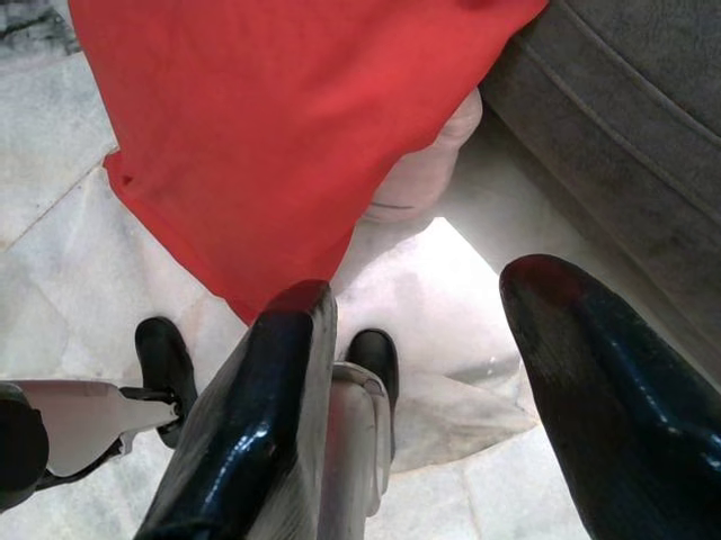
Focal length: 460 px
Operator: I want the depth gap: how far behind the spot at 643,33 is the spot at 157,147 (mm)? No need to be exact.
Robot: 197 mm more distance.
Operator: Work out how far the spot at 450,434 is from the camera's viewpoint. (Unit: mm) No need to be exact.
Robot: Estimated at 646 mm.
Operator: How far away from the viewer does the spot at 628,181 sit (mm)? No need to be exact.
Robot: Somewhere near 302 mm.
